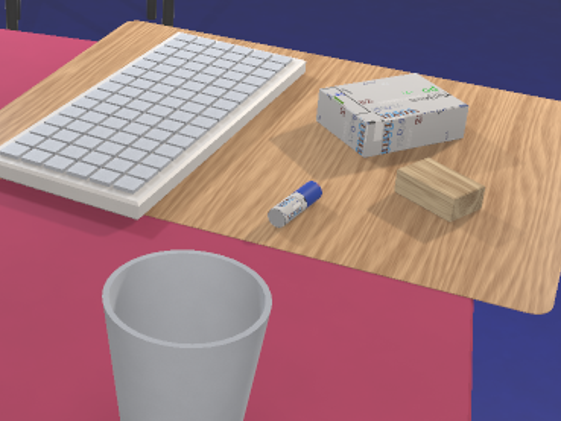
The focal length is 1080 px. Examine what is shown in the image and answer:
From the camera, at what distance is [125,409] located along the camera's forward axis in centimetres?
50.0

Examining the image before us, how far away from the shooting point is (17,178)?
2.456 ft

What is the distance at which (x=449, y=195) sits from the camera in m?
0.750

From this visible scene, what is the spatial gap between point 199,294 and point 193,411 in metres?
0.068

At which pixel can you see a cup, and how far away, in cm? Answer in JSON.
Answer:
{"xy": [184, 382], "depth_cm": 47.2}

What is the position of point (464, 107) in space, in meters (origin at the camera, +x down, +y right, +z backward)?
(-0.082, 0.144, -0.858)

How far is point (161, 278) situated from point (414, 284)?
0.214 m

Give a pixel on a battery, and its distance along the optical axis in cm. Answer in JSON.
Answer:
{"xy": [294, 204], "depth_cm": 73.4}

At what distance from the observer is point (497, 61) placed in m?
2.913

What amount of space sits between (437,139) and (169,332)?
38.6cm

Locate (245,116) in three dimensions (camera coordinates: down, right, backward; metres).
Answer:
(-0.075, -0.028, -0.856)

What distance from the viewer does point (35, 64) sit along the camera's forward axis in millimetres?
941

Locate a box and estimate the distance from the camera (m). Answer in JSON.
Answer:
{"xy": [391, 114], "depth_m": 0.833}

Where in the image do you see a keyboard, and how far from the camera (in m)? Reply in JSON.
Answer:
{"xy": [145, 123], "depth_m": 0.814}

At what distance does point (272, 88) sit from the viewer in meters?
0.901

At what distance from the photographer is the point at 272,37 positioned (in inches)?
116.10

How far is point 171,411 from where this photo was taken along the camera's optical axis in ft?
1.585
